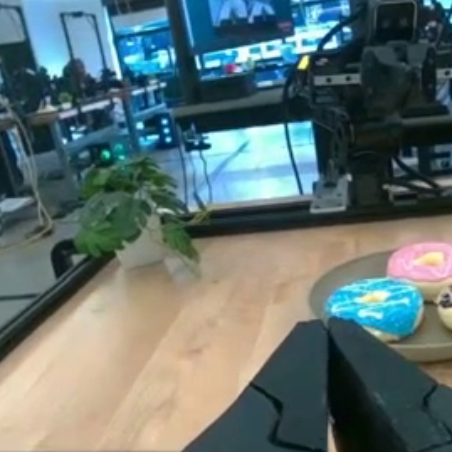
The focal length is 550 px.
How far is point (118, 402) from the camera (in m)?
0.428
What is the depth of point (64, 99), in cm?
405.8
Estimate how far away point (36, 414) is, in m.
0.428
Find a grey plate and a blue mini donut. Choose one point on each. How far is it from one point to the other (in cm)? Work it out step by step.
Grey plate: at (436, 343), depth ≈ 42.6 cm
Blue mini donut: at (378, 301), depth ≈ 45.9 cm
Difference in the image plane ≈ 4.8 cm
Depth difference = 45.9 − 42.6 = 3.3 cm
Total distance = √(difference in the image plane² + depth difference²) = √(4.8² + 3.3²) = 5.8 cm
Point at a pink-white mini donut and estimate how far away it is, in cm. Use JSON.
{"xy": [430, 264], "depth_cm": 51.0}
